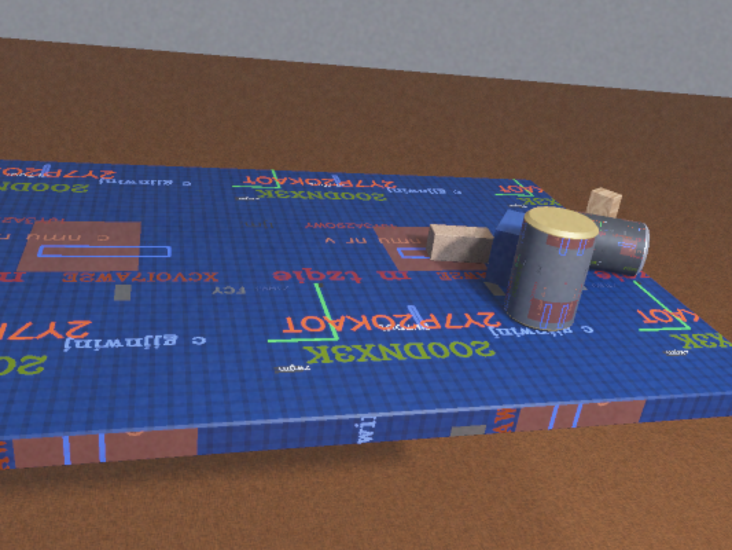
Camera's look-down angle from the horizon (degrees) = 26
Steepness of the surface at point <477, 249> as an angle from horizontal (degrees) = 90
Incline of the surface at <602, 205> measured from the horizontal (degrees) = 90
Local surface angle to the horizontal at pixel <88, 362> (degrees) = 0
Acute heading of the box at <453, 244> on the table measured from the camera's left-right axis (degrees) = 7
